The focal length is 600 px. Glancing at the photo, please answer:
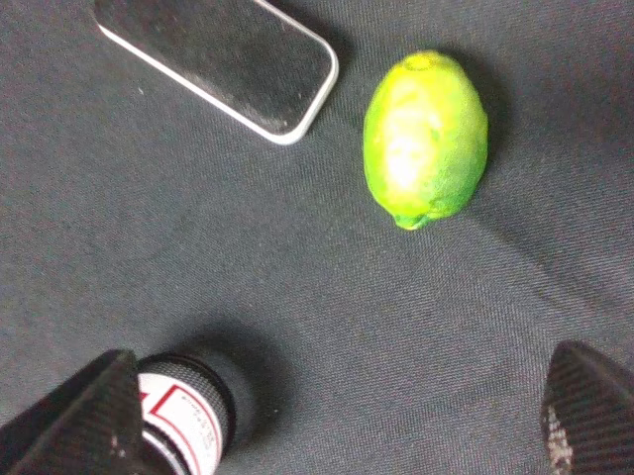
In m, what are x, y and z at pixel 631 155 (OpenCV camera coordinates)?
(0.172, -0.043, 0.332)

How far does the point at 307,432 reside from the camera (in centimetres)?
37.0

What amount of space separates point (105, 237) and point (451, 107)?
21.4 centimetres

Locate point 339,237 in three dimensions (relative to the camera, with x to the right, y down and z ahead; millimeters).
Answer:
(13, 2, 352)

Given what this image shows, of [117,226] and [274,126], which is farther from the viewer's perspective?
[117,226]

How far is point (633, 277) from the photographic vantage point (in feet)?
1.118

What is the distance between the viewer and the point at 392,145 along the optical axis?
29.0cm

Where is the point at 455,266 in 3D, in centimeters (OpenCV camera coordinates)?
(8.0, 1.9, 34.8)

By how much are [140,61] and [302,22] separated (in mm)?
95

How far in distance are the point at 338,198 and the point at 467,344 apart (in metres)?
0.114

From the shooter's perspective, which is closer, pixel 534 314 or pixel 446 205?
pixel 446 205

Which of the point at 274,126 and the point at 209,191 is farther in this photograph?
the point at 209,191

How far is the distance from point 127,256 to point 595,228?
0.271 meters

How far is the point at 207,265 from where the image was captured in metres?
0.361

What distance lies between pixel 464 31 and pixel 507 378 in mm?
199

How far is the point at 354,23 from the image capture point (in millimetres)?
333

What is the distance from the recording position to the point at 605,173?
13.16 inches

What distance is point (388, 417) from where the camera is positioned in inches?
14.34

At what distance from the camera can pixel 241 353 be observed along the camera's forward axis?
1.204 ft

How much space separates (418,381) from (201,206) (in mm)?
165

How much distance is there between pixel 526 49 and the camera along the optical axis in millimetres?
329
